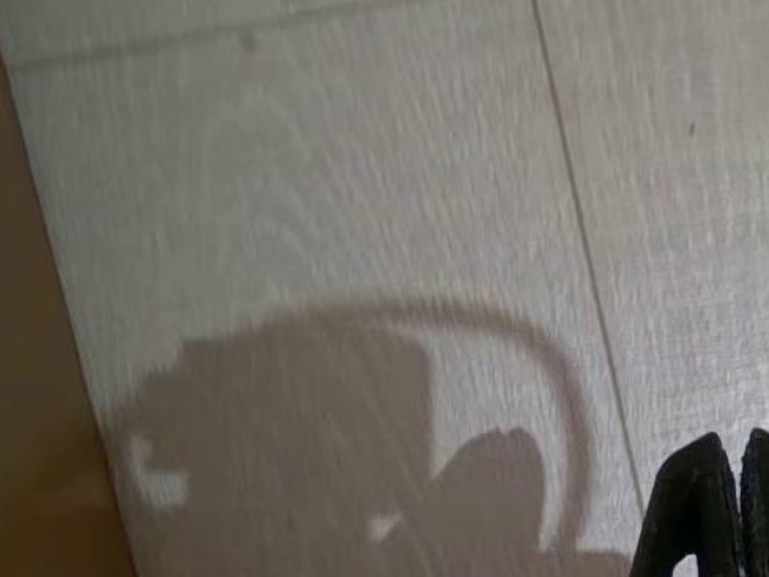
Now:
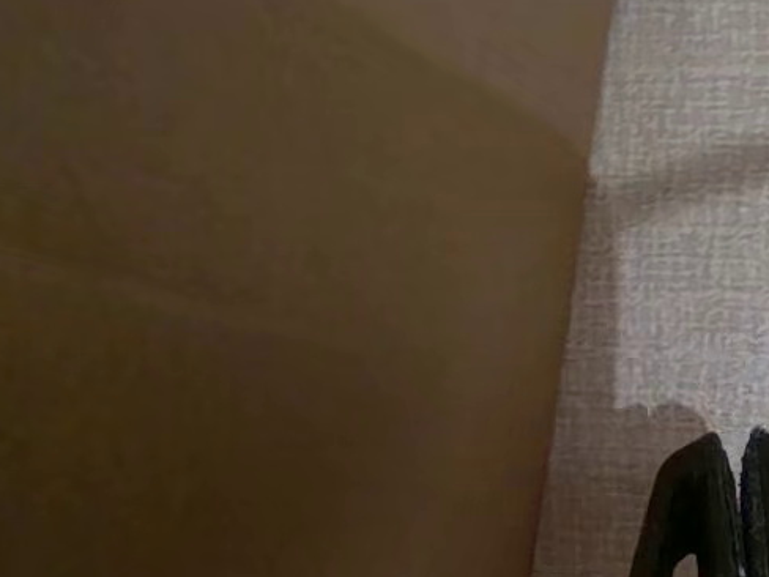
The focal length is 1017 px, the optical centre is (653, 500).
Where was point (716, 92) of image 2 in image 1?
[106, 305]
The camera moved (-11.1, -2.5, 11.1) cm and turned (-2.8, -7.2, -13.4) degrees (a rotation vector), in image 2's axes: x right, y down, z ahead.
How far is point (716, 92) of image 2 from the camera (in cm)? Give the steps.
Same point in image 1: (106, 305)
Lens distortion: small
Without the rotation = (106, 305) rotated by (2.8, 7.2, 13.4) degrees = (316, 163)
Shift in x = 316 − 716 = -400 px
Pixels from centre = 316 − 653 = -337 px
Depth = (focal length × move right − pixels from centre × move ahead) / shift = (1017 × (-11.1) − (-337) × 11.1) / (-400) = (-11288.7 − (-3740.7)) / (-400) = -7548 / (-400) = 18.9 cm
